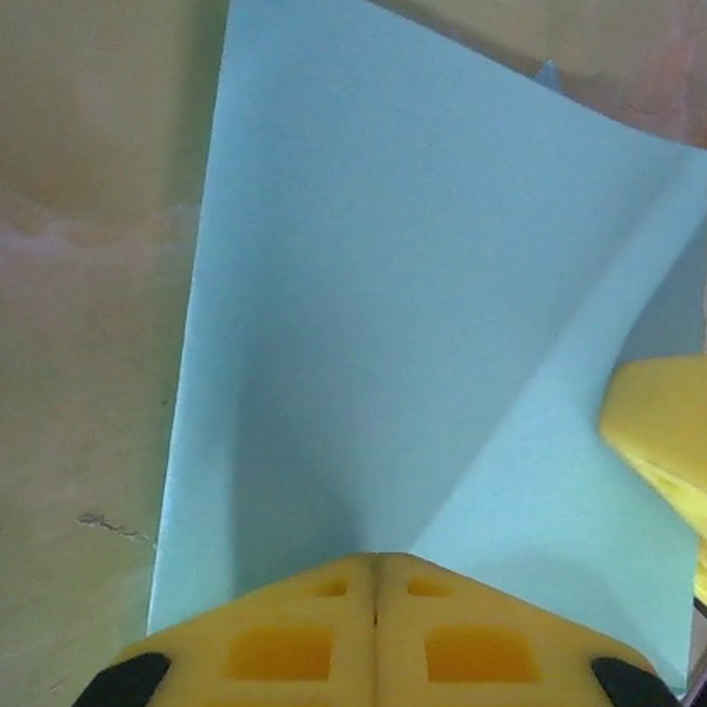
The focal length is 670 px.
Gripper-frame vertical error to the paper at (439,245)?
It's 3.6 cm up in the gripper's frame.
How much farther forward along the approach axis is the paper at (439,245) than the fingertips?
2.6 cm from the fingertips.
